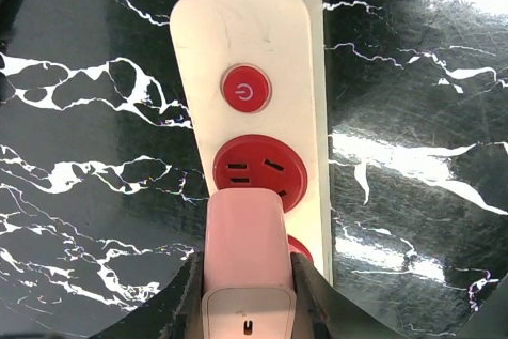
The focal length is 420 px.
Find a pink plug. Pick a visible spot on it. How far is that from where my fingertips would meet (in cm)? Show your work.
Where the fingertips would meet: at (250, 261), depth ~ 14.9 cm
Pink plug: at (249, 295), depth ~ 12.3 cm
Forward = object depth - fingertip depth = 12.3 - 14.9 = -2.6 cm
Right of the fingertips ~ 0.0 cm
Down from the fingertips ~ 0.7 cm
Total distance = sqrt(forward**2 + right**2 + down**2) = sqrt((-2.6)**2 + 0.0**2 + 0.7**2) = 2.7 cm
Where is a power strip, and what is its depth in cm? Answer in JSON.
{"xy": [247, 39], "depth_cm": 12.9}
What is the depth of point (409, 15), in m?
0.14
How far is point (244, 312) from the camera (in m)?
0.12
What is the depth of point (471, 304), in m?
0.21
